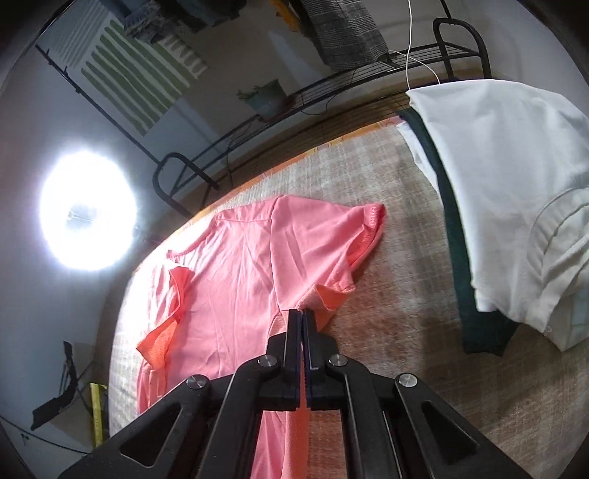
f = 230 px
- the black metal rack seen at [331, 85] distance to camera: 665 millimetres
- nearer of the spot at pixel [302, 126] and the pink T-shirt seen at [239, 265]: The pink T-shirt seen at [239, 265]
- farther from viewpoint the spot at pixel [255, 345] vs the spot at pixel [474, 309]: The spot at pixel [255, 345]
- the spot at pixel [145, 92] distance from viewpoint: 547 millimetres
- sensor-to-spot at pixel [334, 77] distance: 688 millimetres
